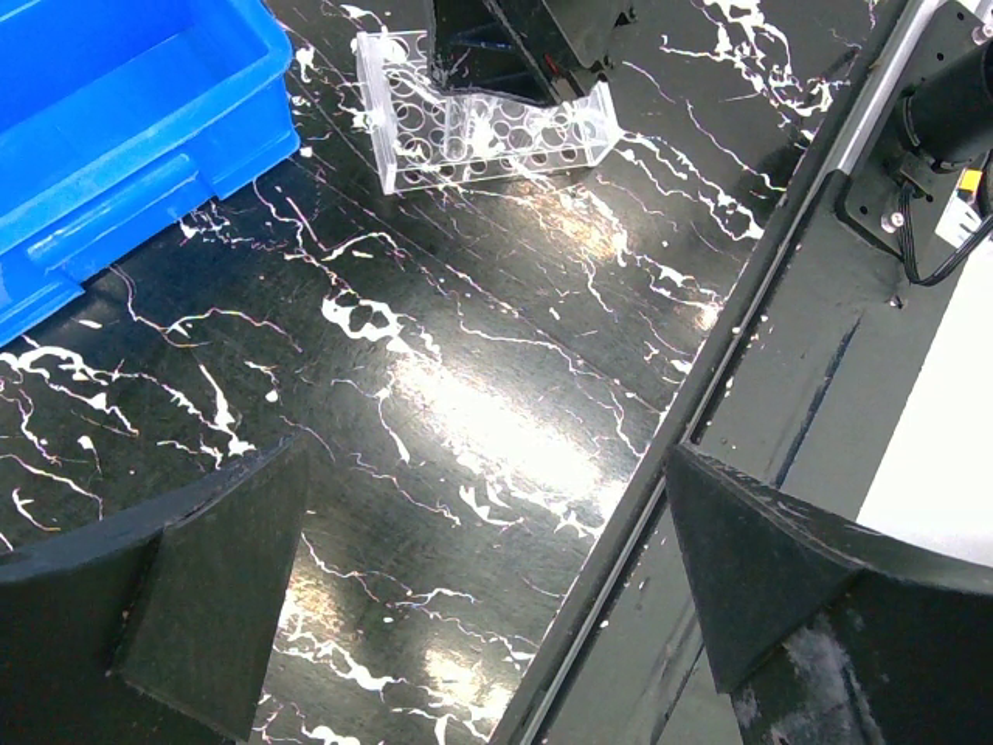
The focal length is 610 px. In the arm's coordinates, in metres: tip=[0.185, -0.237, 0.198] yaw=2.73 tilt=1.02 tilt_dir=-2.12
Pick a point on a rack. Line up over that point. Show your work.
Rack: pixel (481, 126)
Where the gripper would land: (419, 460)
Offset right in the image ≈ 0.029 m
Offset up in the image ≈ 0.195 m
Image right, in the arm's axes = (cos(yaw), sin(yaw)) = (cos(2.73), sin(2.73)) = (-0.916, 0.400)
Image up, in the arm's axes = (-sin(yaw), cos(yaw)) = (-0.400, -0.916)
Move = offset right × image right + offset up × image up = 0.029 × (-0.916, 0.400) + 0.195 × (-0.400, -0.916) = (-0.105, -0.167) m
Target = tip + move = (0.185, -0.237) + (-0.105, -0.167) = (0.080, -0.404) m
Distance to move = √((-0.105)² + (-0.167)²) = 0.197 m
Lined up before the move (within 0.02 m)? 0.197 ≥ 0.02, so no
